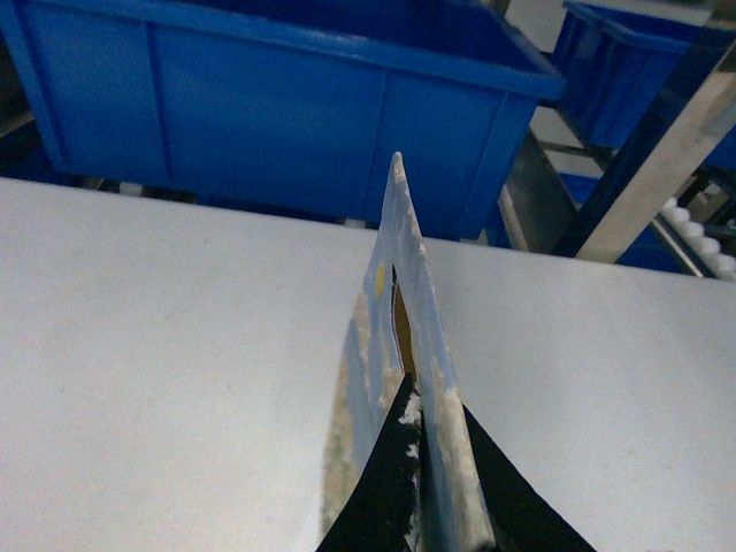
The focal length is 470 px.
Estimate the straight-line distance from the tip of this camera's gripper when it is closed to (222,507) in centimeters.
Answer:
19.0

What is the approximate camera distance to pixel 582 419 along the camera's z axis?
0.30 m

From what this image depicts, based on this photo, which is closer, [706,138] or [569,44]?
[706,138]

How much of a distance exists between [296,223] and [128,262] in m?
0.12

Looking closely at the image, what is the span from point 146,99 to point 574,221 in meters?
0.38

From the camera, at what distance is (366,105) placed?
372mm

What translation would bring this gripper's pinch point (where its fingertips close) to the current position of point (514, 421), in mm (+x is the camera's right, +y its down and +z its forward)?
(77, 63, 198)

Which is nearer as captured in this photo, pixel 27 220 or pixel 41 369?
pixel 41 369

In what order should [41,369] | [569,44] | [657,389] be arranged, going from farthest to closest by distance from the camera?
[569,44]
[657,389]
[41,369]

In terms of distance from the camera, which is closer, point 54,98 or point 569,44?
point 54,98

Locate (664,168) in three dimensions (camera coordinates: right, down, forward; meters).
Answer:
(0.198, -0.084, 0.325)

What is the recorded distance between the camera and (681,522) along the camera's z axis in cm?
27.3

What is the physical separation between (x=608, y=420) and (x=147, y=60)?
425 mm

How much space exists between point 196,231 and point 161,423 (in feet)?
0.49

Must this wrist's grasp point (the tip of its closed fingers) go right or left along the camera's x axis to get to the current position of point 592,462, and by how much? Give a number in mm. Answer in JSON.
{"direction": "right", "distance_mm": 123}

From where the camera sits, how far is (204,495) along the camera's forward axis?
0.791 feet

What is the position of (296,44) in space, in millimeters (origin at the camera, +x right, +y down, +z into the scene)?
(-63, -180, 340)

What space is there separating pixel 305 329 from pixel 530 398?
15.8 centimetres

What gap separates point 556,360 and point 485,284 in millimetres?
76

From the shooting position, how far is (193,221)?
357 mm

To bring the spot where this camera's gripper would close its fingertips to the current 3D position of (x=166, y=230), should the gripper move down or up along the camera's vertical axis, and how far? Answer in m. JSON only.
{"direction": "up", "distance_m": 0.066}

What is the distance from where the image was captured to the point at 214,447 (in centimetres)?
25.6

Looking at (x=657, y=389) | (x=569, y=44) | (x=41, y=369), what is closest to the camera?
(x=41, y=369)

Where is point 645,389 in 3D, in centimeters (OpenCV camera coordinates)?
(18.7, 7.2, 32.7)

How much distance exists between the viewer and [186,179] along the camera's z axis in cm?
42.3

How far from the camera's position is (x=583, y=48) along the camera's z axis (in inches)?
30.76

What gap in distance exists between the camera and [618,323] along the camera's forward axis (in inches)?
14.19
